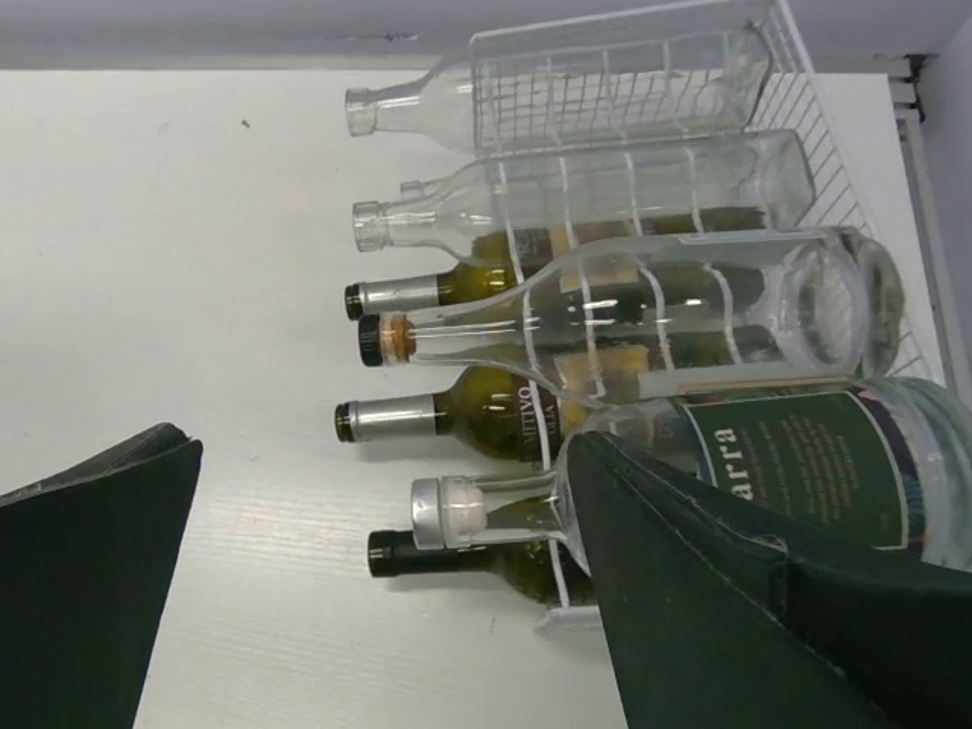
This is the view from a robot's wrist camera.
what sideways move puts the gripper in line with the wine rack at (810, 94)? I need it in inches. Use signs: + is left.
-10.0
Along the line the hand is pointing, how far ahead of the fingertips does the dark wine bottle at (467, 413) lie? I need it in inches.
6.5
Estimate how far the dark wine bottle at (467, 413) sits to the left or right of the gripper tips. I need it in inches. Positive means left.
-2.0
Ignoring left-right and up-down, how far ahead of the fingers along the gripper's pointing direction is the wine rack at (810, 94)? I need it in inches.
11.5
